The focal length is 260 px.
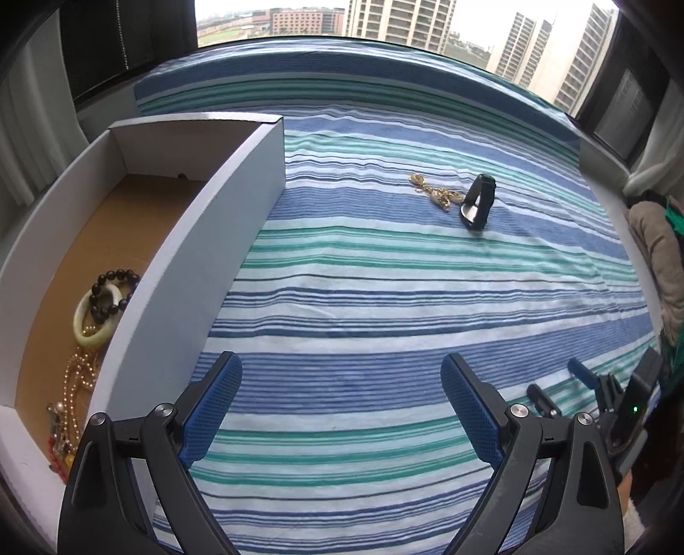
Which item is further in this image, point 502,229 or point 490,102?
point 490,102

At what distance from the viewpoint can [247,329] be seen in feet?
0.735

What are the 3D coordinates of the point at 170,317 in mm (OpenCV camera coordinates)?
(-117, 24, 154)

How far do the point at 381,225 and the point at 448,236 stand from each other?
0.286 ft

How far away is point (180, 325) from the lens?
6.65 inches

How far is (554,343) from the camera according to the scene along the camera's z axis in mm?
246

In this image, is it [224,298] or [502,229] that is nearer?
[224,298]

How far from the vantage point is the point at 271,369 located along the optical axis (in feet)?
0.680

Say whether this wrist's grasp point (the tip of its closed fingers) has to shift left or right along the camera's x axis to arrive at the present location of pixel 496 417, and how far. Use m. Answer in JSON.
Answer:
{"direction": "right", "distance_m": 0.050}

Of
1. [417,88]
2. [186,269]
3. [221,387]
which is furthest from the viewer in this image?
[417,88]

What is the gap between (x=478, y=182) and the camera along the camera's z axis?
11.21 inches

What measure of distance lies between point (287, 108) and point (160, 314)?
0.465 meters

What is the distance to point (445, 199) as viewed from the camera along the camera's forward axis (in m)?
0.334

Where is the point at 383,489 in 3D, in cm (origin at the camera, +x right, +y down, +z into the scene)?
(3.6, 17.2, 16.8)

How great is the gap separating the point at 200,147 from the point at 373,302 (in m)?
0.275

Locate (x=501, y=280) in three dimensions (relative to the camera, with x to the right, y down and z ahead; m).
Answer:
(0.198, -0.003, 0.281)

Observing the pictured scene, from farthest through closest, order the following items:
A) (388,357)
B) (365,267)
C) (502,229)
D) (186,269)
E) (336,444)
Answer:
(502,229)
(365,267)
(388,357)
(336,444)
(186,269)

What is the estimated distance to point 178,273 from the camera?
0.153 metres

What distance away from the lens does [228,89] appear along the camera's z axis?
0.399m

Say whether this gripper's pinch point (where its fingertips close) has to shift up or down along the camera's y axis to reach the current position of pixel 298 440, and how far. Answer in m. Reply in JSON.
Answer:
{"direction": "down", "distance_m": 0.092}

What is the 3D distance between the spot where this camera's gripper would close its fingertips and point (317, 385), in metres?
0.094

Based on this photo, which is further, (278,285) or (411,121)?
(411,121)

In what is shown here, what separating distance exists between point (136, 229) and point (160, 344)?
0.212 m

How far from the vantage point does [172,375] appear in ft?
0.547

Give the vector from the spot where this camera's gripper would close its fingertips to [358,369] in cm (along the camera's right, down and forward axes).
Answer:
(1.6, 4.0, 8.8)

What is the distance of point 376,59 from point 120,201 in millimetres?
532

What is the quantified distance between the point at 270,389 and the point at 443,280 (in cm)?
20.5
